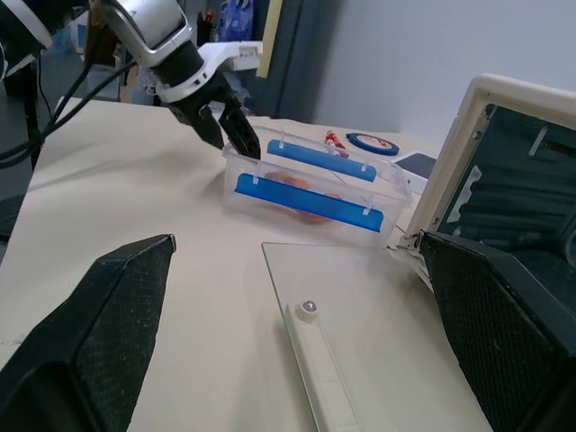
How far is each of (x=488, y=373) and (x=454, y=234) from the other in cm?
28.1

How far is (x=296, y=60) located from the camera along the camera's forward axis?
105.2 centimetres

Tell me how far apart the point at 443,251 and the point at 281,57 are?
1.087 m

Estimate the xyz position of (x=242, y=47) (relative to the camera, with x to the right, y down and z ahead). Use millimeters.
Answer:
(-44, -183, 386)

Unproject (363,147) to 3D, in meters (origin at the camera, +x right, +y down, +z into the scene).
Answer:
(0.168, -0.141, 0.742)

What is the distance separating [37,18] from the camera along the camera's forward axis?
0.290 metres

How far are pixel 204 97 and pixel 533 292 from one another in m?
0.346

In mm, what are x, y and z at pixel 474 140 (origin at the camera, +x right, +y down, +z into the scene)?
(154, -59, 282)

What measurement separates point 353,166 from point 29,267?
365 mm

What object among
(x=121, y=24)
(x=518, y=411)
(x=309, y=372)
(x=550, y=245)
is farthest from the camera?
(x=550, y=245)

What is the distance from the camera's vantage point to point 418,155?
0.708m

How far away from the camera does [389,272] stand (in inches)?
13.46

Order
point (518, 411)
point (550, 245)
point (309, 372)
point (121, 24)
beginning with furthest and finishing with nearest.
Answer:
point (550, 245)
point (121, 24)
point (309, 372)
point (518, 411)

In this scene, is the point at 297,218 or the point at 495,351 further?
the point at 297,218

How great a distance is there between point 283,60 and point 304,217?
2.656ft

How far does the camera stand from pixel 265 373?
0.215 metres

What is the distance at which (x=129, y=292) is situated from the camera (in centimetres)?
7.1

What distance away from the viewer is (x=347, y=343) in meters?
0.248

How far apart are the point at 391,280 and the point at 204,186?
9.31 inches

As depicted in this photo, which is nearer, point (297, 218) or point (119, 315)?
point (119, 315)

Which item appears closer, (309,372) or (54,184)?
(309,372)

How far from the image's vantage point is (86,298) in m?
0.063

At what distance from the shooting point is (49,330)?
5.6cm
